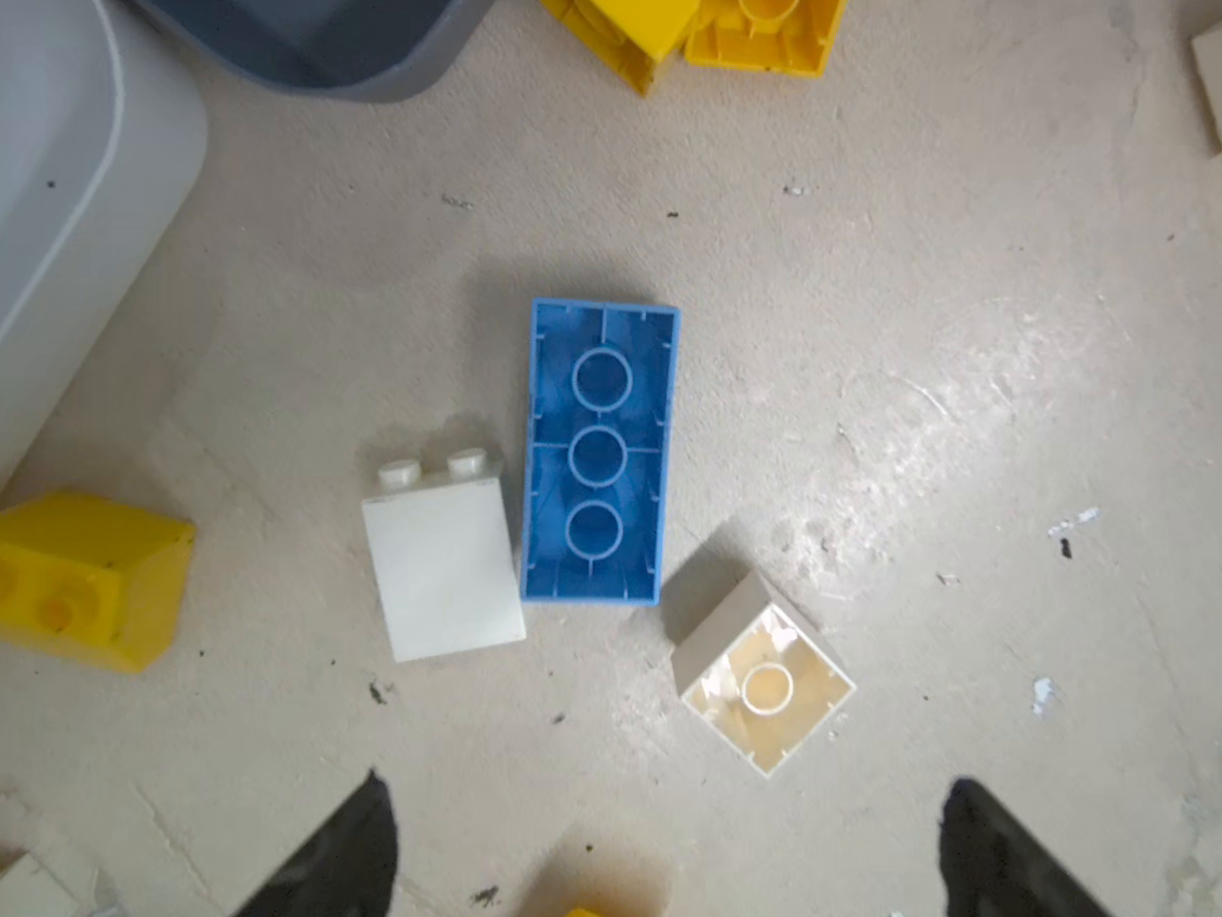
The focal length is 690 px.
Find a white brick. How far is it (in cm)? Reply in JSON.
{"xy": [443, 567], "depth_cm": 16.0}
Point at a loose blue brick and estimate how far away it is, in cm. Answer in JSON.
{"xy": [597, 452], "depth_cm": 15.7}
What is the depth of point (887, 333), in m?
0.177
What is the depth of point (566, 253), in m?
0.166
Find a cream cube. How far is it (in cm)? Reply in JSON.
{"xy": [763, 673], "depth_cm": 16.8}
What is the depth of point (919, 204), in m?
0.172
